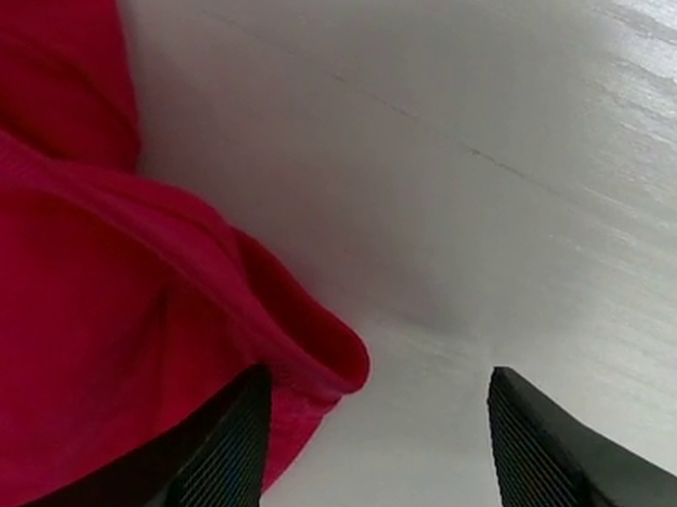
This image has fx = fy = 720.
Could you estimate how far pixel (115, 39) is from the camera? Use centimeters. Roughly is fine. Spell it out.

thirteen centimetres

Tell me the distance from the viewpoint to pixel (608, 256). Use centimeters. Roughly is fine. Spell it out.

fourteen centimetres

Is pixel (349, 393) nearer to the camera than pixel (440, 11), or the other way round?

pixel (440, 11)

